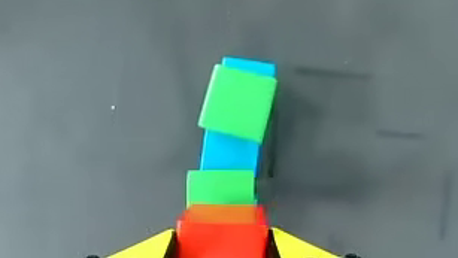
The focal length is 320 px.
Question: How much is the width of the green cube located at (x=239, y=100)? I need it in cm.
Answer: 2.9 centimetres

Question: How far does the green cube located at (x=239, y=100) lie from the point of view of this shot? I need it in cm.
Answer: 14.1 centimetres

